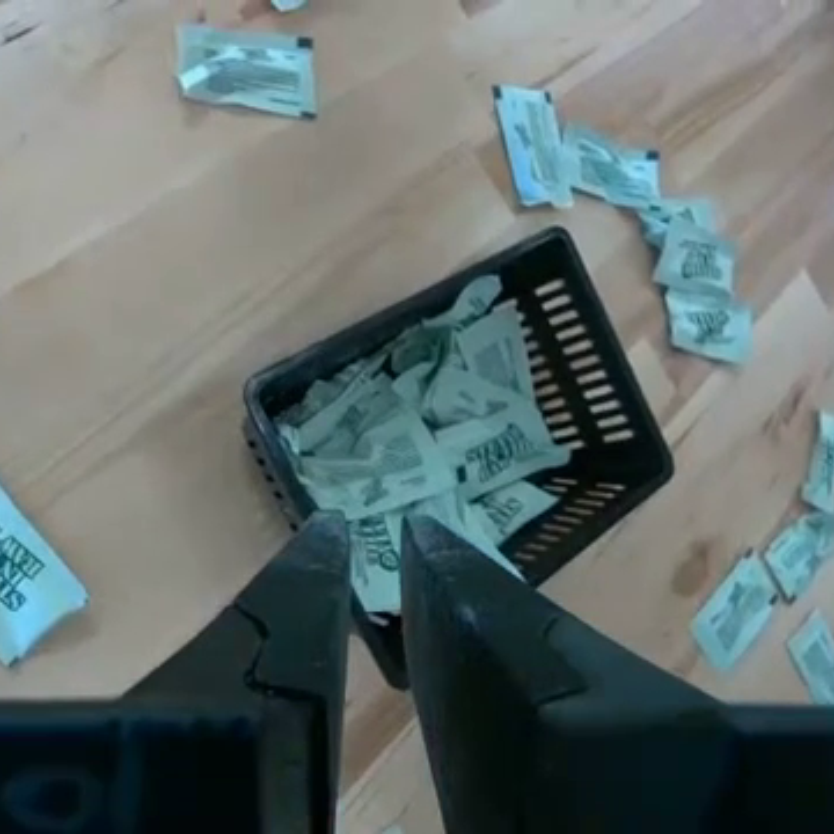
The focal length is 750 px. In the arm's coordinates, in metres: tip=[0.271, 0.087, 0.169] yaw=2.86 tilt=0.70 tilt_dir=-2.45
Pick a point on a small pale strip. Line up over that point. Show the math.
Small pale strip: at (371, 552)
Going straight down, the gripper lands at: (131, 575)
Gap right in the image ≈ 0.082 m
Gap up in the image ≈ 0.008 m
Image right, in the arm's axes = (cos(yaw), sin(yaw)) = (cos(2.86), sin(2.86)) = (-0.961, 0.278)
Image up, in the arm's axes = (-sin(yaw), cos(yaw)) = (-0.278, -0.961)
Move = gap right · image right + gap up · image up = 0.082 · (-0.961, 0.278) + 0.008 · (-0.278, -0.961) = (-0.081, 0.015) m
Target = tip + move = (0.271, 0.087) + (-0.081, 0.015) = (0.190, 0.102) m
Length of the move = √((-0.081)² + 0.015²) = 0.082 m
Lined up before moving (within 0.02 m)? 0.082 ≥ 0.02, so no
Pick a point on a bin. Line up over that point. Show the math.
Bin: at (587, 441)
Going straight down, the gripper lands at: (131, 575)
Gap right in the image ≈ 0.184 m
Gap up in the image ≈ 0.056 m
Image right, in the arm's axes = (cos(yaw), sin(yaw)) = (cos(2.86), sin(2.86)) = (-0.961, 0.278)
Image up, in the arm's axes = (-sin(yaw), cos(yaw)) = (-0.278, -0.961)
Move = gap right · image right + gap up · image up = 0.184 · (-0.961, 0.278) + 0.056 · (-0.278, -0.961) = (-0.192, -0.003) m
Target = tip + move = (0.271, 0.087) + (-0.192, -0.003) = (0.079, 0.084) m
Length of the move = √((-0.192)² + (-0.003)²) = 0.192 m
Lined up before moving (within 0.02 m)? 0.192 ≥ 0.02, so no
